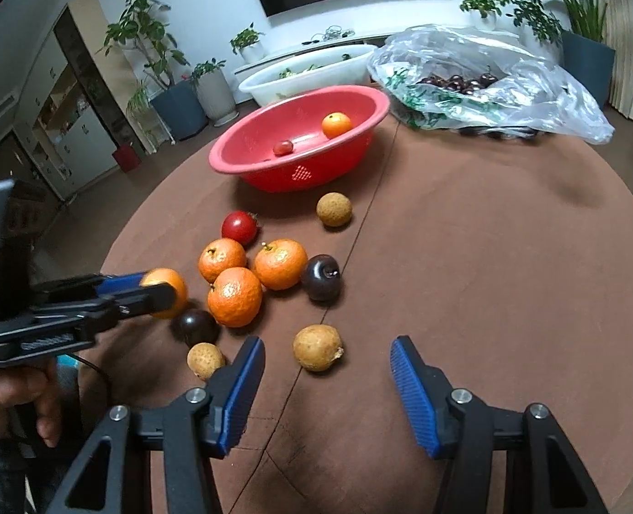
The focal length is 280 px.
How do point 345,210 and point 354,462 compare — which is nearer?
point 354,462

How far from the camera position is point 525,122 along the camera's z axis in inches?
7.06

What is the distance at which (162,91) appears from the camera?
1983 millimetres

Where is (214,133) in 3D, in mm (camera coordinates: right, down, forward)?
(-861, -1039, 2080)

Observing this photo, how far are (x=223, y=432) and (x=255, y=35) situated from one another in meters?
2.280

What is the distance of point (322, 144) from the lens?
0.206 m

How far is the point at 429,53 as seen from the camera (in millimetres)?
286

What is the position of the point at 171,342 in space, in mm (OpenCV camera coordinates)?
(-121, 69, 201)

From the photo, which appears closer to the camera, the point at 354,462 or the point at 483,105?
the point at 354,462

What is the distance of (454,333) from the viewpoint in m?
0.143

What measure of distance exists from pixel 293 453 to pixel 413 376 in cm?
9.1

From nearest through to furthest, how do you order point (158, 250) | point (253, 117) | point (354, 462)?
point (354, 462) < point (158, 250) < point (253, 117)

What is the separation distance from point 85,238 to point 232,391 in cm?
271.0

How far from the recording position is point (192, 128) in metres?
2.196

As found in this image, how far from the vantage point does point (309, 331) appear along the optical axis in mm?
149

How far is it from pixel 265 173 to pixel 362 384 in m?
0.183

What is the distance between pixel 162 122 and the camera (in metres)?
2.237
